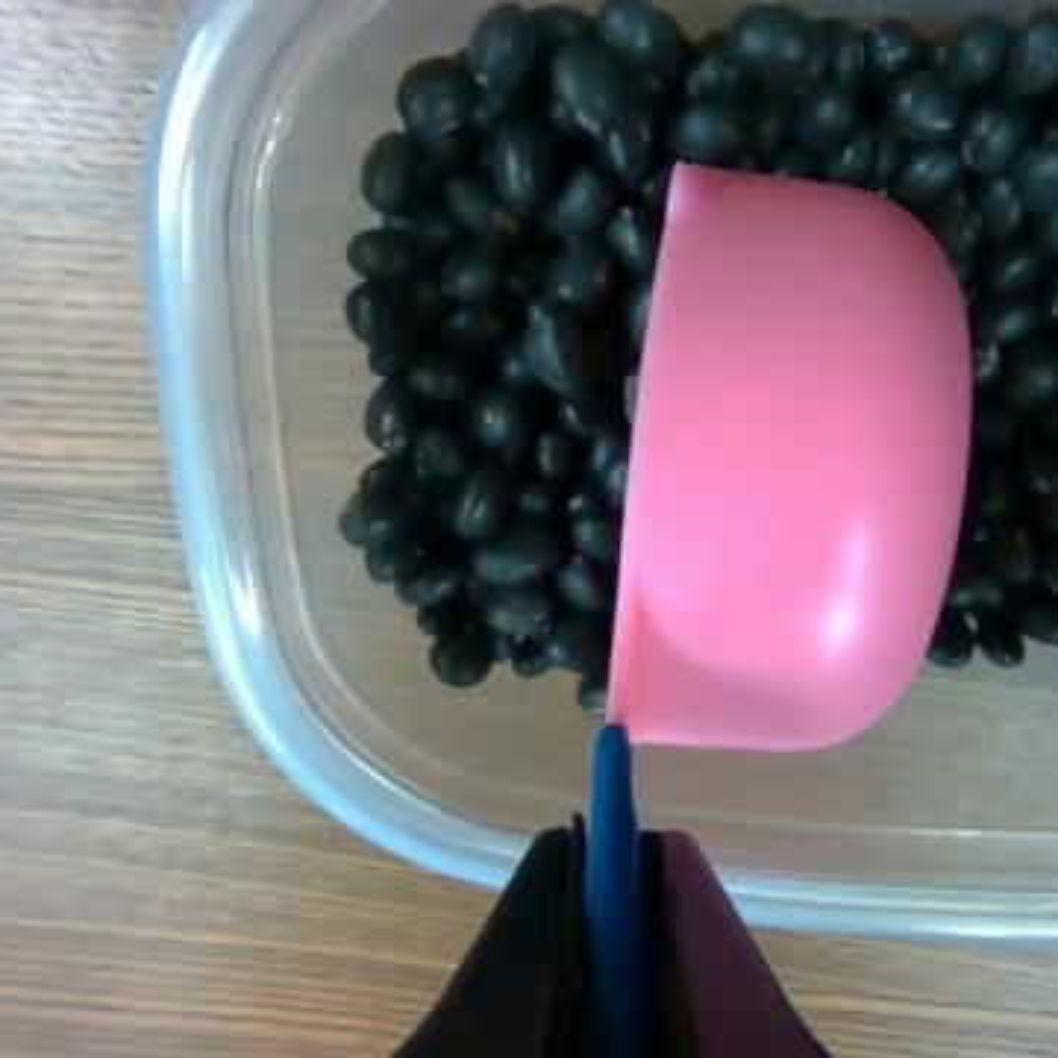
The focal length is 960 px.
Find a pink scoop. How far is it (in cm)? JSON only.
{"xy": [809, 383], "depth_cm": 10.3}
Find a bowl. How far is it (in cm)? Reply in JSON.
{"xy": [1044, 809], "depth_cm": 20.2}
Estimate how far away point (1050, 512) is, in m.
0.138
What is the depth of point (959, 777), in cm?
20.0
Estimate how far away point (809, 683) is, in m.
0.109
